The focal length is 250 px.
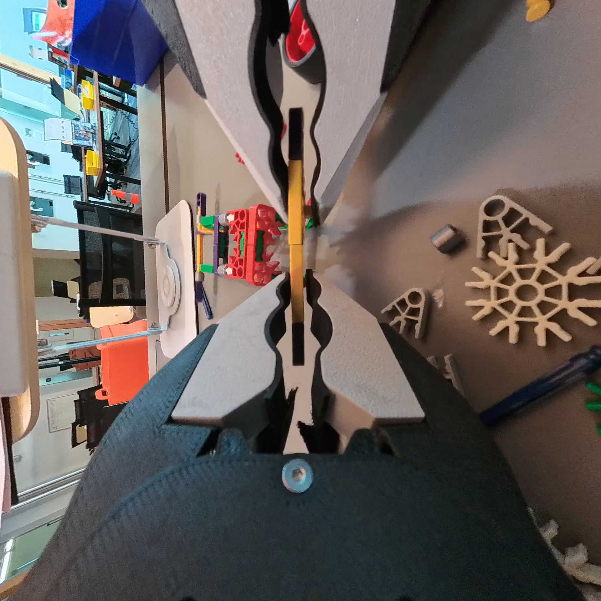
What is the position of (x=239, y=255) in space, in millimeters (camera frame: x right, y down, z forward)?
(-42, -31, 175)

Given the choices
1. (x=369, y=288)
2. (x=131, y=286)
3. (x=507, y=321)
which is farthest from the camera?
(x=131, y=286)

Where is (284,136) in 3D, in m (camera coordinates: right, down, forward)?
(-0.012, -0.122, 0.188)

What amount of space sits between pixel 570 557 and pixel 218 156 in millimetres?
350

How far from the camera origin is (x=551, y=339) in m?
0.090

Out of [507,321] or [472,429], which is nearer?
[472,429]

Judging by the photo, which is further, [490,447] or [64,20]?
[64,20]

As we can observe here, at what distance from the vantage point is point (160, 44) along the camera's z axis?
1.167 feet

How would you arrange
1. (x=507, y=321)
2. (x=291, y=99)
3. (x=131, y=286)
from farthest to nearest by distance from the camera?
(x=131, y=286), (x=291, y=99), (x=507, y=321)

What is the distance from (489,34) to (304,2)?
8.3 cm

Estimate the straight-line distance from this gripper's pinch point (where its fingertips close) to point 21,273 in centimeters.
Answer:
29.0

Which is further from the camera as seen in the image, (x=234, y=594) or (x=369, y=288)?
(x=369, y=288)

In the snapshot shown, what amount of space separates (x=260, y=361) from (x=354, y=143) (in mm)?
89

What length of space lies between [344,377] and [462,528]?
38 mm

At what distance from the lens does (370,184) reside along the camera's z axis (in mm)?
140

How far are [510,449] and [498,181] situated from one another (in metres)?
0.106

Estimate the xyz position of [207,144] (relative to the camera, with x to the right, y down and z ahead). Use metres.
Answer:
(-0.107, -0.179, 0.289)

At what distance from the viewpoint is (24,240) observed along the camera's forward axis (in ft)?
0.814

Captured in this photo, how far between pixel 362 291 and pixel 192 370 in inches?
4.02

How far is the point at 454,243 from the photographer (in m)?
0.107

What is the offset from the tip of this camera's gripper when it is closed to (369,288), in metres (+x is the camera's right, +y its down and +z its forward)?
(0.039, 0.008, -0.008)

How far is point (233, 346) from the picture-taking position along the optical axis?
0.277 feet

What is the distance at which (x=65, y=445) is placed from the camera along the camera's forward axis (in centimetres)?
494.6

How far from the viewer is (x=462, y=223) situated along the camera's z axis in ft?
0.358

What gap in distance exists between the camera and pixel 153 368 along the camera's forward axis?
50.7 centimetres

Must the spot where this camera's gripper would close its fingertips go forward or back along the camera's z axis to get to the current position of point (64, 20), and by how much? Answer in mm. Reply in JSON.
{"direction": "forward", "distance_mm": 230}

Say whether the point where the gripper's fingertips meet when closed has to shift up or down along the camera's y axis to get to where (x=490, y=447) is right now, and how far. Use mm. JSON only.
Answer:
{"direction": "down", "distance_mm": 49}
